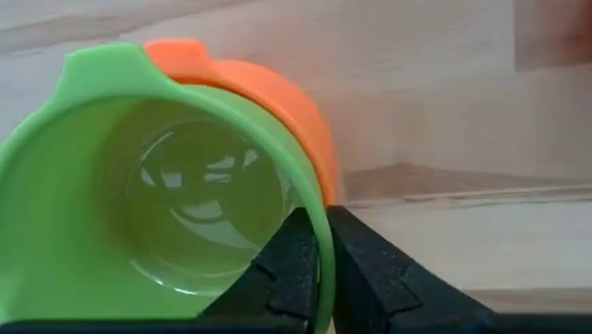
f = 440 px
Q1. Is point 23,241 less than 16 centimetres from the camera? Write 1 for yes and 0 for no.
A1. 1

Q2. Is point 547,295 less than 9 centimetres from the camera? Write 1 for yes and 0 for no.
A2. 0

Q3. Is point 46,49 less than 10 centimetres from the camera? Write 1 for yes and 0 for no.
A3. 0

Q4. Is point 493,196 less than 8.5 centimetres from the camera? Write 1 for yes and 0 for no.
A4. 0

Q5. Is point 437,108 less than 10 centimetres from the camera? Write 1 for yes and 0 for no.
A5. 0

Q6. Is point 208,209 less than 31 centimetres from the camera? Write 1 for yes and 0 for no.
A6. 1

